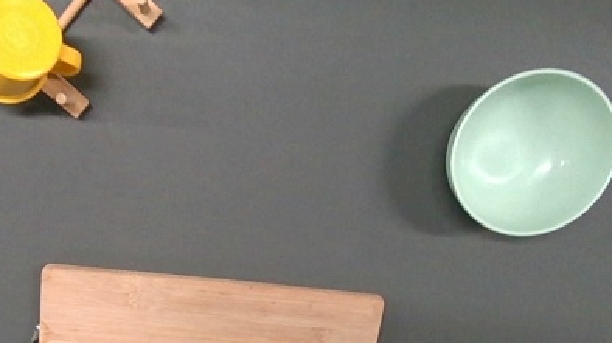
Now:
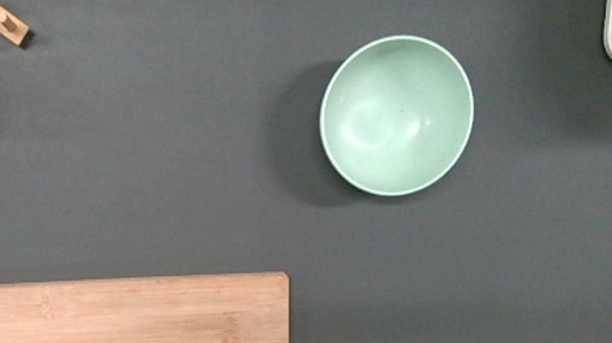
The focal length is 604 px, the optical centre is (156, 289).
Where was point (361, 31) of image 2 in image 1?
[505, 58]
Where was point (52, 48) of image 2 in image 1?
[180, 35]
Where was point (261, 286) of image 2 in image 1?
[355, 306]
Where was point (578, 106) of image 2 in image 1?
out of view
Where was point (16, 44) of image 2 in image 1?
[146, 27]
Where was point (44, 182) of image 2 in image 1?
[150, 170]
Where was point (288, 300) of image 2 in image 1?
[379, 324]
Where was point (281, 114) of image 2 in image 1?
[406, 133]
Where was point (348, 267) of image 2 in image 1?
[447, 300]
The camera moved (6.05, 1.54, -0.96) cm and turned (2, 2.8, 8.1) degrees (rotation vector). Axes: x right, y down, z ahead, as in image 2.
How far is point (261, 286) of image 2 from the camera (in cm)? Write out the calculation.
Match in image 1: (355, 306)
Lens distortion: small
Corrected for the turn = (355, 306) rotated by (-2, -2.8, -8.1) degrees = (325, 301)
Shift in x = 325 - 261 = 64 px
Pixels from centre = 325 - 156 = 169 px
Depth = (focal length * move right - pixels from centre * move ahead) / shift = (604 * 6.05 - 169 * (-0.96)) / 64 = (3654.2 - (-162.24)) / 64 = 3816.44 / 64 = 59.6 cm
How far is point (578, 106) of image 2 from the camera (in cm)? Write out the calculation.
Match in image 1: out of view, so can't triangulate
Estimated depth: about 57.3 cm
